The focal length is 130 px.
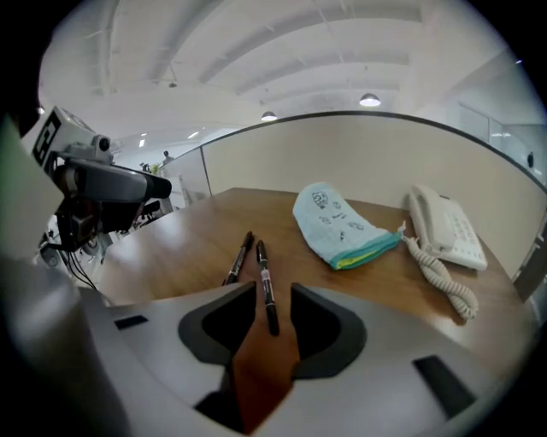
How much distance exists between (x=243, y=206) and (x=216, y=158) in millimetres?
441

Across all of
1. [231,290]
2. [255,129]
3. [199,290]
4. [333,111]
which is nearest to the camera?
[231,290]

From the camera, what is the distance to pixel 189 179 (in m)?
0.923

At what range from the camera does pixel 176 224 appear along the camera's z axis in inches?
12.81

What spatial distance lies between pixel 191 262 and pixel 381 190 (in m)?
0.495

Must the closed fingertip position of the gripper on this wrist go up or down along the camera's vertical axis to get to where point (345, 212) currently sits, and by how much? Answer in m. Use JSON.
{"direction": "up", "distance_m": 0.066}

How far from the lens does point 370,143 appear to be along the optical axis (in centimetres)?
27.9

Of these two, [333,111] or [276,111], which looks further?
[276,111]

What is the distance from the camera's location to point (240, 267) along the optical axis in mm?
179

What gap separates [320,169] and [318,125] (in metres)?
0.140

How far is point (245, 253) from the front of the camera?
20.0 cm

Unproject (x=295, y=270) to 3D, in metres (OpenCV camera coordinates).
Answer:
(0.026, 0.070, 0.167)

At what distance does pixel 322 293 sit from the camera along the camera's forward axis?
7.9 cm

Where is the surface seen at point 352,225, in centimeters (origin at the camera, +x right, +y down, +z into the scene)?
(12.4, 1.0, 19.1)

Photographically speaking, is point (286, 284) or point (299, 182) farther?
point (299, 182)

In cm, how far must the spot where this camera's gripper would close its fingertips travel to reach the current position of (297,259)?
8.9

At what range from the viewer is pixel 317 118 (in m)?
0.322

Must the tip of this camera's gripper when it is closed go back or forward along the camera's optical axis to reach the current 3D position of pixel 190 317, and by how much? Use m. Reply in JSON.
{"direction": "back", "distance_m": 0.064}

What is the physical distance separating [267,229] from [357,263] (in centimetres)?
17.6

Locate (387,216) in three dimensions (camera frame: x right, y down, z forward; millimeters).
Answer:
(284, -8, 268)

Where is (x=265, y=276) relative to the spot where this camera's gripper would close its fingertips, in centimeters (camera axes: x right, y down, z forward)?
(-0.6, 1.8, 4.5)

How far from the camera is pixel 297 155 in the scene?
1.349 feet

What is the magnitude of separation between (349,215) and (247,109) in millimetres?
5430

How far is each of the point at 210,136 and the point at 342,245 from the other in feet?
18.042

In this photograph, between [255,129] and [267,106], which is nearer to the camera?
[255,129]

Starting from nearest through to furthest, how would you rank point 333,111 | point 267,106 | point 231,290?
point 231,290, point 333,111, point 267,106

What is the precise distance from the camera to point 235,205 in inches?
16.45
